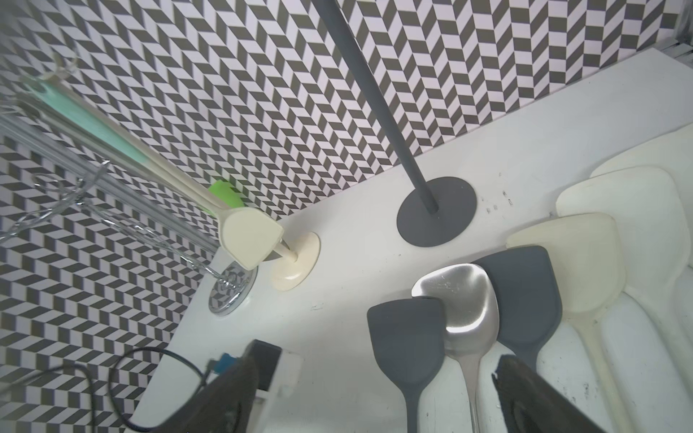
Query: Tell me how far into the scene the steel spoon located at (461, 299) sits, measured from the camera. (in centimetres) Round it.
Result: 28 cm
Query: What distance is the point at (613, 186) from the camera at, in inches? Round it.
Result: 10 in
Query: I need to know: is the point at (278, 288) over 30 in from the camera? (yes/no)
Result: no
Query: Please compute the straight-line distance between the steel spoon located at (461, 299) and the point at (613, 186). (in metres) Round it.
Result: 0.19 m
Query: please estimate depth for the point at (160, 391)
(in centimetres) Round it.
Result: 54 cm
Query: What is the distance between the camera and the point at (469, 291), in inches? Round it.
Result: 11 in
